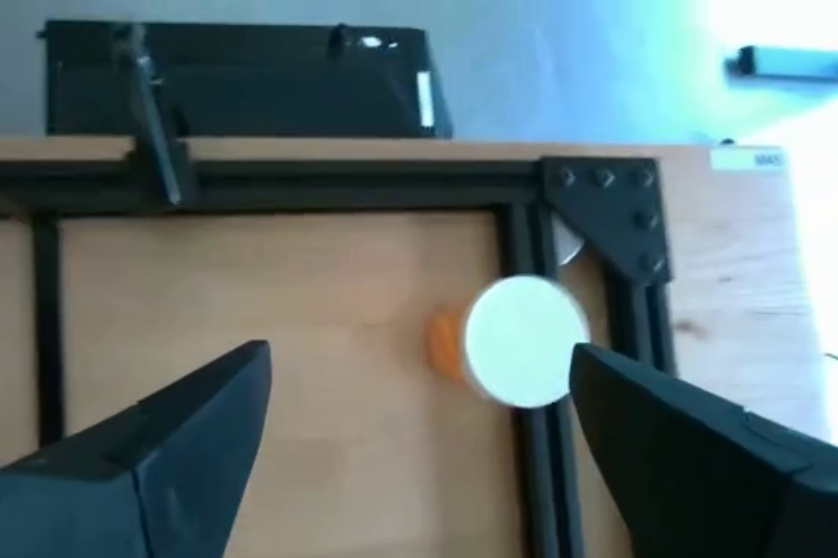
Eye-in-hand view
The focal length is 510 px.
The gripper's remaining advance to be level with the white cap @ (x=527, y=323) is 6 cm.
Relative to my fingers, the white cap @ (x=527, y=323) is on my right.
